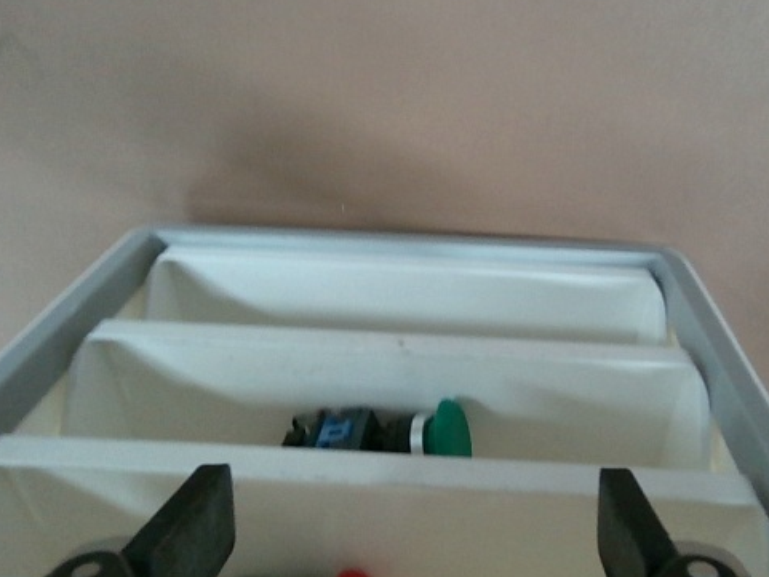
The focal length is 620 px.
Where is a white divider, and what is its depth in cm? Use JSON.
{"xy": [541, 400], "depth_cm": 26.1}
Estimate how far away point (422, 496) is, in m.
0.195
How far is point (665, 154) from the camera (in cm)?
29.6
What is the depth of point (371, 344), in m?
0.255
